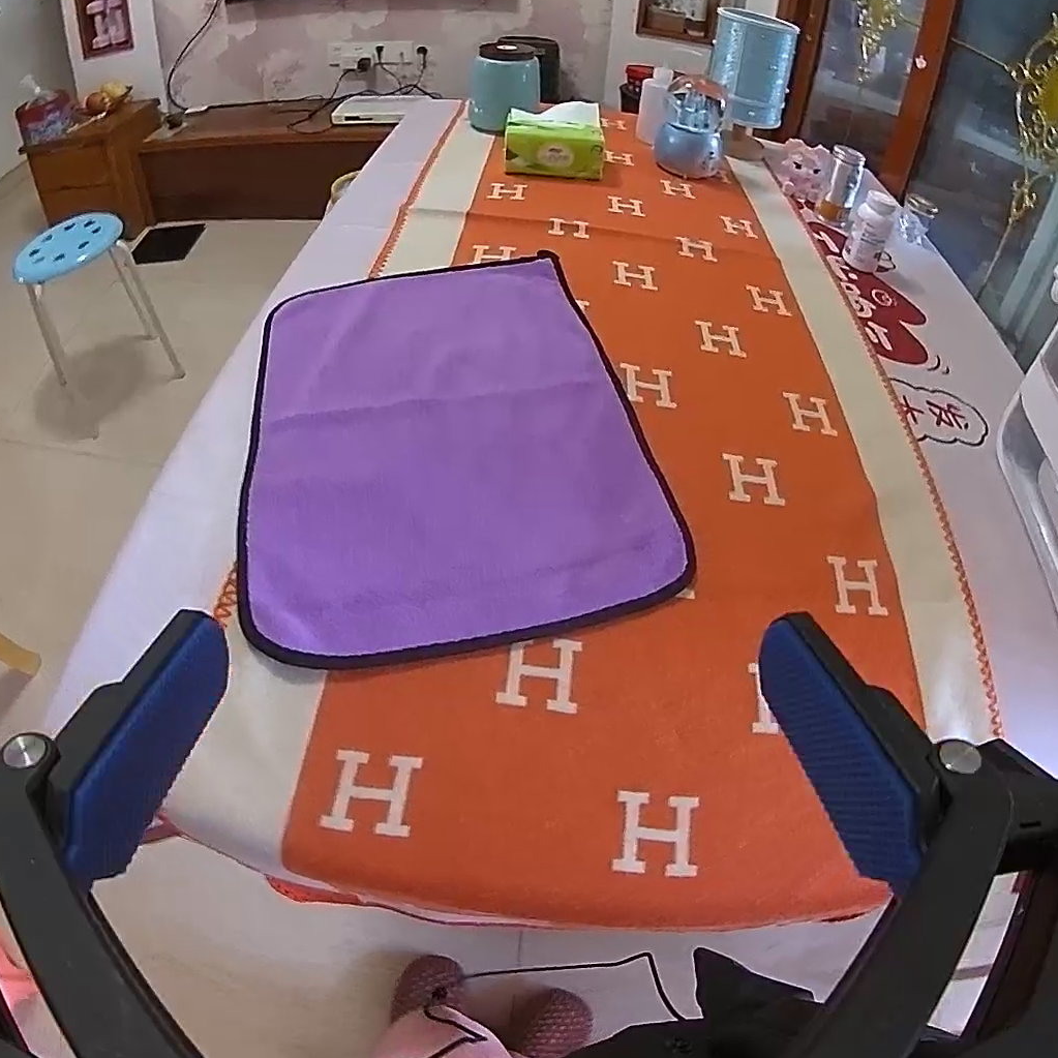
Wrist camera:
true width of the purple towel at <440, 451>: 294mm
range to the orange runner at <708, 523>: 419mm
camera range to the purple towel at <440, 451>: 449mm
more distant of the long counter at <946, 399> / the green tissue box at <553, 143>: the green tissue box
